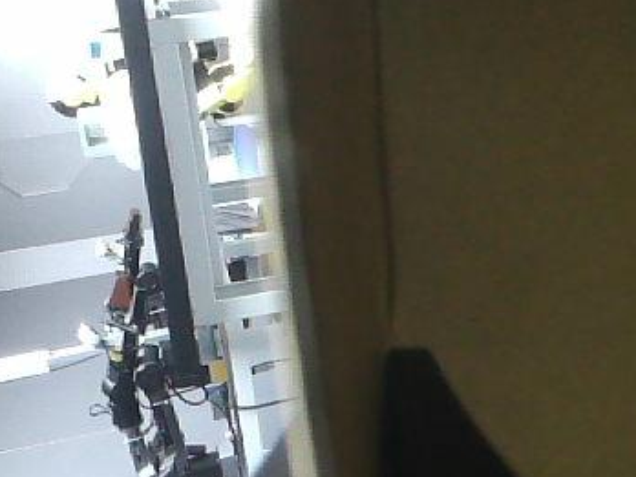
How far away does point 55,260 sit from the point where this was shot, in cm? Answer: It's 551.6 cm away.
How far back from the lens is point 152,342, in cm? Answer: Around 194.6 cm.
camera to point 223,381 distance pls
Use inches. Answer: Around 82.0 in.
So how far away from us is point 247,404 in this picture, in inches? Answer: The depth is 89.1 in.
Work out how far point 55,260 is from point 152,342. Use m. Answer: Approximately 3.771 m.
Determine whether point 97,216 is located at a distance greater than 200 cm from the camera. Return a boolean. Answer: true
